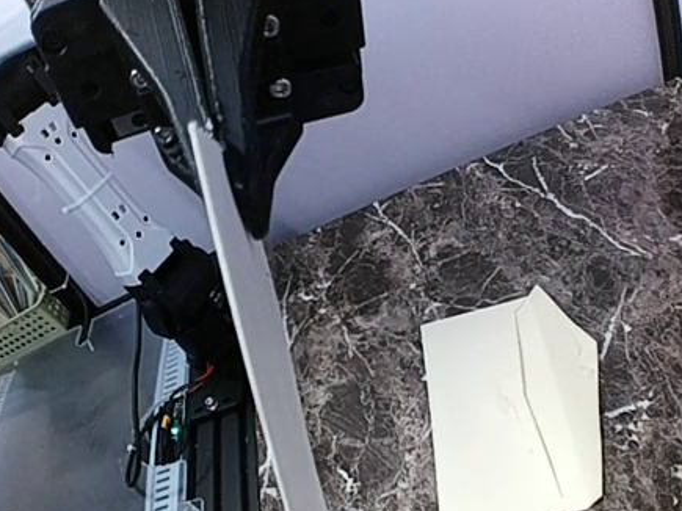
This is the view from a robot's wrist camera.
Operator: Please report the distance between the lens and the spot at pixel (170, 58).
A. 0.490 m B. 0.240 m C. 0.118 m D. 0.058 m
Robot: C. 0.118 m
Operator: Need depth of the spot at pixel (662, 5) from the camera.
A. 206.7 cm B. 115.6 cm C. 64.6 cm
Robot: C. 64.6 cm
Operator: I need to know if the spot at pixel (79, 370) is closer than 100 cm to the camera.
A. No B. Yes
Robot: B. Yes
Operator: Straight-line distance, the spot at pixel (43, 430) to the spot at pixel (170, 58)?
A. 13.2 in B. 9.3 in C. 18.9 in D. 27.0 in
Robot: D. 27.0 in
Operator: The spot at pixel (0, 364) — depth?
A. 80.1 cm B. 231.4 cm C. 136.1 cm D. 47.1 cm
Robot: A. 80.1 cm
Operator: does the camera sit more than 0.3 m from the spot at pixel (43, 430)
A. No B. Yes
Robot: B. Yes
